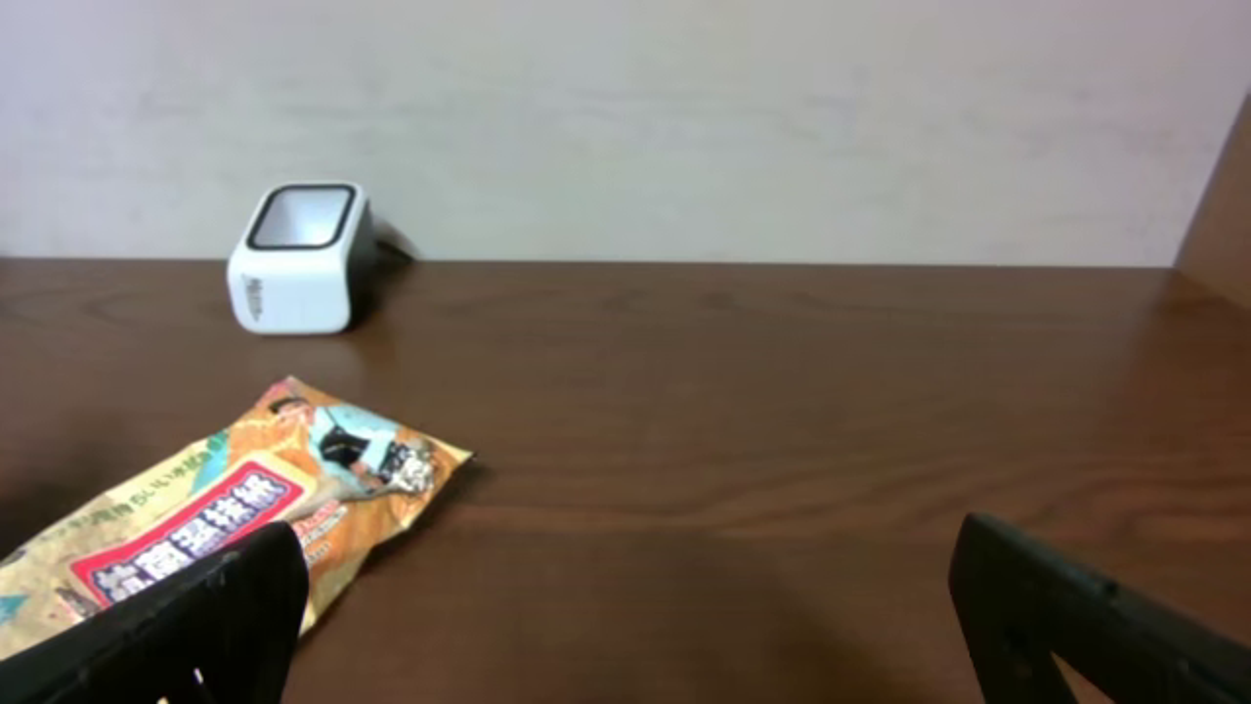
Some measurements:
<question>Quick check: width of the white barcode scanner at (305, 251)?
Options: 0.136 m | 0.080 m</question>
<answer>0.136 m</answer>
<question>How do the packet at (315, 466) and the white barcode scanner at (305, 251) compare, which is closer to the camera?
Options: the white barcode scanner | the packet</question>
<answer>the packet</answer>
